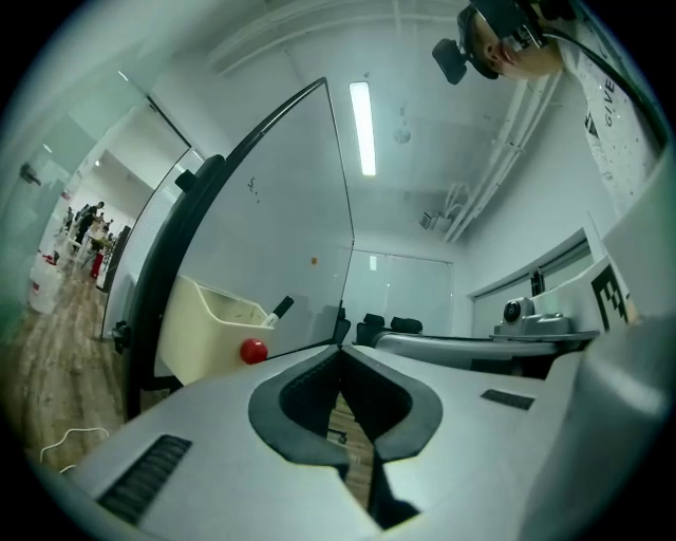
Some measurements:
* **depth reading for the spot at pixel [247, 344]:** 0.162 metres
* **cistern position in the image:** not in view
* **whiteboard marker pixel:** [282, 308]
* **depth to the spot at pixel [265, 200]:** 0.309 metres
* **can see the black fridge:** NO
